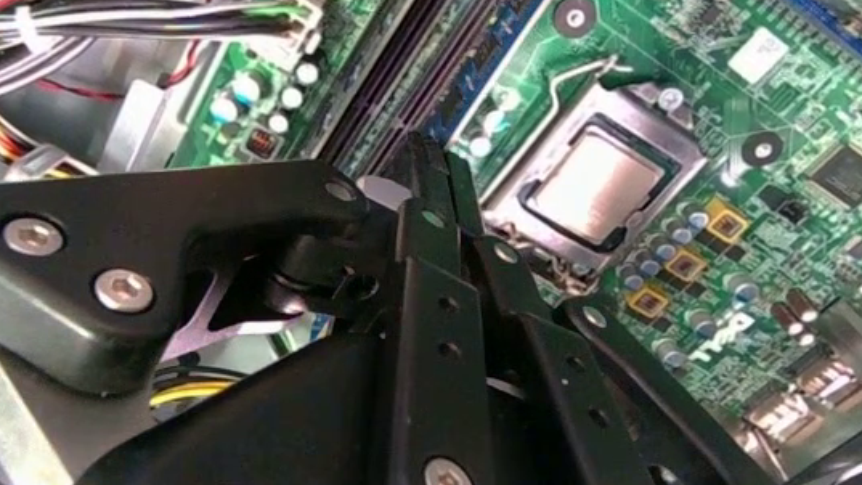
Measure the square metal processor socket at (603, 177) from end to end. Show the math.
Actual span: about 3.2 cm
Opposite edges: (566, 229), (627, 146)
Span in pixels = sqrt((627 - 566)^2 + (229 - 146)^2) = 103 px
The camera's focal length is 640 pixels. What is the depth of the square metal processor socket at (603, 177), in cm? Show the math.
Distance from the camera = focal length * actual span / span in pixels = 640 * 3.2 / 103 = 19.9 cm
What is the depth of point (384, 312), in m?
0.10
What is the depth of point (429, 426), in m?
0.07
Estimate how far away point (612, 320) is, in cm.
12.5
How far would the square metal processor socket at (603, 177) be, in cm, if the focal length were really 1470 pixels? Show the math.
Distance from the camera = focal length * actual span / span in pixels = 1470 * 3.2 / 103 = 45.7 cm
